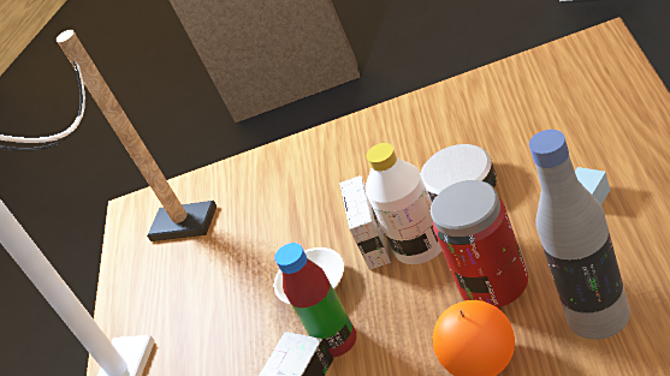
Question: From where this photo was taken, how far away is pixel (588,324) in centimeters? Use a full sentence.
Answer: Pixel (588,324) appears at a camera distance of 95.7cm.

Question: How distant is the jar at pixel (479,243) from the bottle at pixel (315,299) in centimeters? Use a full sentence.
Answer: The bottle at pixel (315,299) and the jar at pixel (479,243) sit about 17.4cm from each other.

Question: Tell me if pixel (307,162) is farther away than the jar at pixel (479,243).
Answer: yep

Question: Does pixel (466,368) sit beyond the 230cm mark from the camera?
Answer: nope

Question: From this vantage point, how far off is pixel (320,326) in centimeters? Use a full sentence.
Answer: The estimated depth of pixel (320,326) from the camera is 103.5cm.

